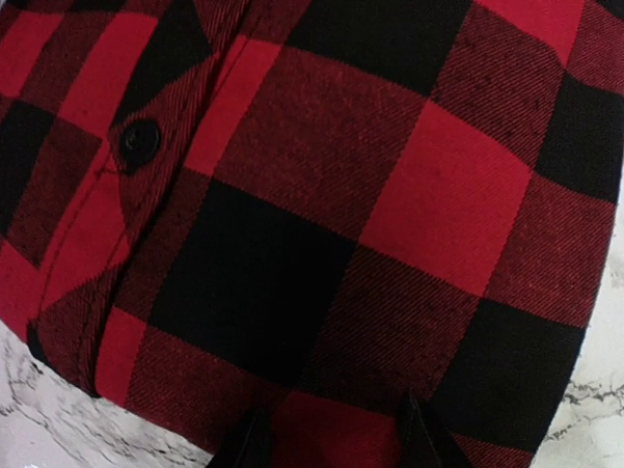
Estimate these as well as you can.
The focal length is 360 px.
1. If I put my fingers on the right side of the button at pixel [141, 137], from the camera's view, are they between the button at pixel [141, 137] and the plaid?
Yes.
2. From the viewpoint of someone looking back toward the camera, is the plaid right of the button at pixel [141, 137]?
No.
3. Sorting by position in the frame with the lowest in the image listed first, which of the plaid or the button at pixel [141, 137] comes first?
The plaid.
